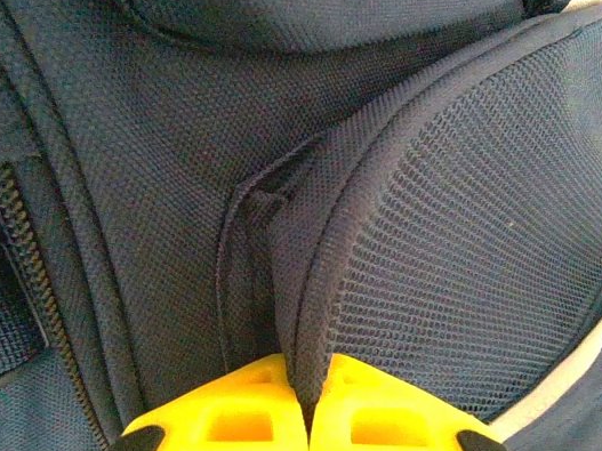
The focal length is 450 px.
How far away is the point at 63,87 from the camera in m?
0.072

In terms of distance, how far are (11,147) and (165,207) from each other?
2.6 centimetres

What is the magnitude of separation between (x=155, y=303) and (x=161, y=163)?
28 millimetres

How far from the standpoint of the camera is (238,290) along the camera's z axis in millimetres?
97

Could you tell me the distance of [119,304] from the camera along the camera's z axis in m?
0.087

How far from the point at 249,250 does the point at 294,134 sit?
26mm

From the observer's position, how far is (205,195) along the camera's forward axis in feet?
0.293

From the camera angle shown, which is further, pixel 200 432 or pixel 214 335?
pixel 214 335

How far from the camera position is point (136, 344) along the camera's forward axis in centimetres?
9.0

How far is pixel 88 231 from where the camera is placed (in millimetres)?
80

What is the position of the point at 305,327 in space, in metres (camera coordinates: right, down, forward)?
(0.001, 0.018, 0.078)

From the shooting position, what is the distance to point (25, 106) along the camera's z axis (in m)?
0.070

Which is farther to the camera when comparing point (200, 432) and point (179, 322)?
point (179, 322)

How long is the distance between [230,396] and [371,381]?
0.079ft

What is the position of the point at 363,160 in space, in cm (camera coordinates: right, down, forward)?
(1.2, -1.2, 8.6)

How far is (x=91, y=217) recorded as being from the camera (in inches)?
3.14
